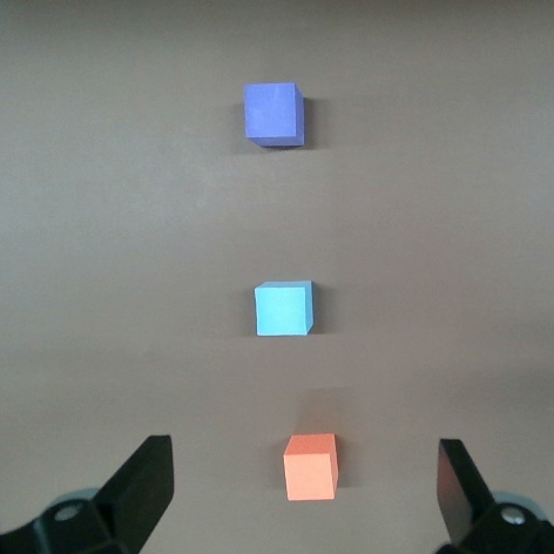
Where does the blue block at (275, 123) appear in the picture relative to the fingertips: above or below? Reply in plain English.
The blue block at (275, 123) appears above the fingertips in the picture.
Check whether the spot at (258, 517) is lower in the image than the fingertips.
Yes.
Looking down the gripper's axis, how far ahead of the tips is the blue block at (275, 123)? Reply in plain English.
Along the tool axis, the blue block at (275, 123) sits beyond the tool tip by 38.1 cm.
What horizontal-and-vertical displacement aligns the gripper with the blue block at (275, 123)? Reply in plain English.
Centering the claw on the blue block at (275, 123) means moving it 5.9 cm to the left and 20.0 cm up.
